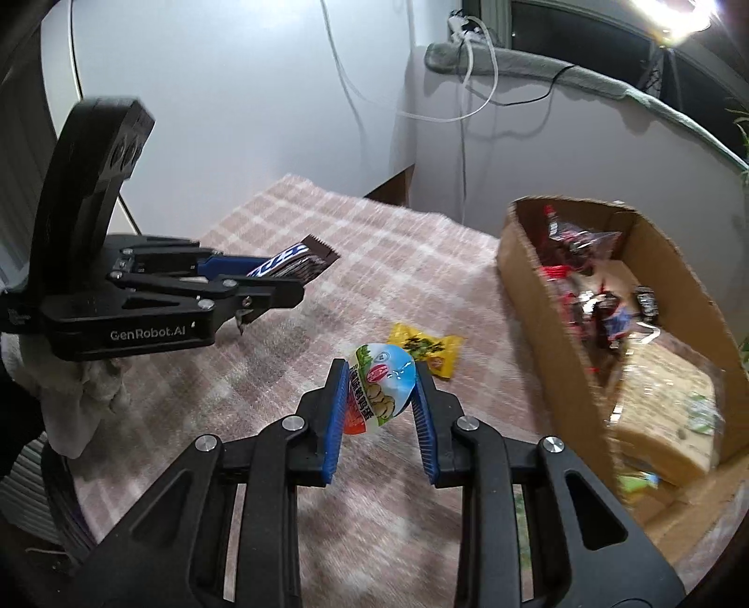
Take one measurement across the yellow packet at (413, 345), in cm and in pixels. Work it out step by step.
Real span ≈ 4.6 cm
Opposite edges: (389, 337), (456, 359)
Span in the image = √((456 - 389)² + (359 - 337)²) = 71 px
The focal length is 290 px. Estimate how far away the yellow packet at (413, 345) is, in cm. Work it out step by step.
Depth = focal length × real span / span in the image = 290 × 4.6 / 71 = 18.8 cm
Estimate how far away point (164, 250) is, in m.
0.142
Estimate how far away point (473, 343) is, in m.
0.187
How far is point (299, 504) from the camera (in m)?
0.124
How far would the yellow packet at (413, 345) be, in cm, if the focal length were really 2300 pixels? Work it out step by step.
Depth = focal length × real span / span in the image = 2300 × 4.6 / 71 = 149.0 cm
